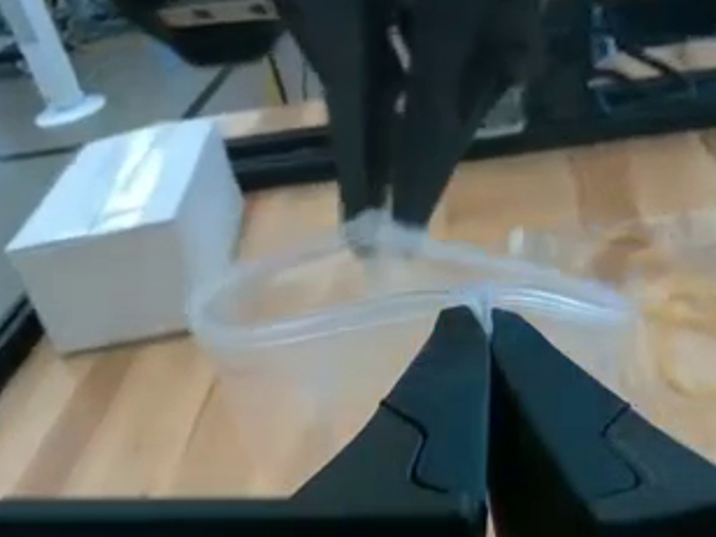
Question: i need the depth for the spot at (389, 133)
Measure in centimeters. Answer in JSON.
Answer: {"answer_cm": 20.1}

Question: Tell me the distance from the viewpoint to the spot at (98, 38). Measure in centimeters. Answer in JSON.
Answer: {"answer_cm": 402.9}

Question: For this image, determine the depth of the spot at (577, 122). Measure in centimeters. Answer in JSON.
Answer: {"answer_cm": 55.6}

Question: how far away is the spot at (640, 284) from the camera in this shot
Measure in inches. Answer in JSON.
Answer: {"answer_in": 16.4}

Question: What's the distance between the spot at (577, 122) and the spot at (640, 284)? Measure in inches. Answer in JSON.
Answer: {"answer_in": 7.3}

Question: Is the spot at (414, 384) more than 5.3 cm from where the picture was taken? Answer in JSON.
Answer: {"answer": true}

